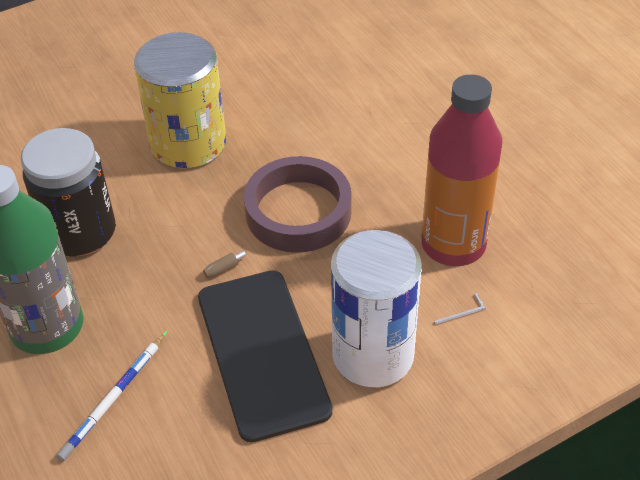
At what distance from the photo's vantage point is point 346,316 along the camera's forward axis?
0.776 meters

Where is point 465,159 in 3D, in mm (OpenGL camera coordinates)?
(113, 63, -822)

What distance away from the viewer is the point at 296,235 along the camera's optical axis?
3.000 feet

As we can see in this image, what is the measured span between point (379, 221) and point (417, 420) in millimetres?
209

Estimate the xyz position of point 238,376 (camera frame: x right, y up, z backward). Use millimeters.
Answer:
(-65, -109, -838)

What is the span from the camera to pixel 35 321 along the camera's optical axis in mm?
832

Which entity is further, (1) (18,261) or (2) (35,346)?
(2) (35,346)

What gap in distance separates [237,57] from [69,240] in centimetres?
30.6

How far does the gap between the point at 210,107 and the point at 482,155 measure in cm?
27.0

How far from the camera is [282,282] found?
0.899m

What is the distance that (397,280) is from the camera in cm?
75.3

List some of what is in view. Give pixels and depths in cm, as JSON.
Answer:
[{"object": "can", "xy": [374, 307], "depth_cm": 75.4}, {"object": "plug", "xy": [223, 264], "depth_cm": 91.0}]

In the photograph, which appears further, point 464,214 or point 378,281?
point 464,214

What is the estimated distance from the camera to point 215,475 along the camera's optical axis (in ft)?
2.593

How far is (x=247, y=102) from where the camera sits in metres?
1.063

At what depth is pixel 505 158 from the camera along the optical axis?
100.4cm

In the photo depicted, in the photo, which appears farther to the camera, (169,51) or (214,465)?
(169,51)

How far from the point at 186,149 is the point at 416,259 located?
30.4 cm
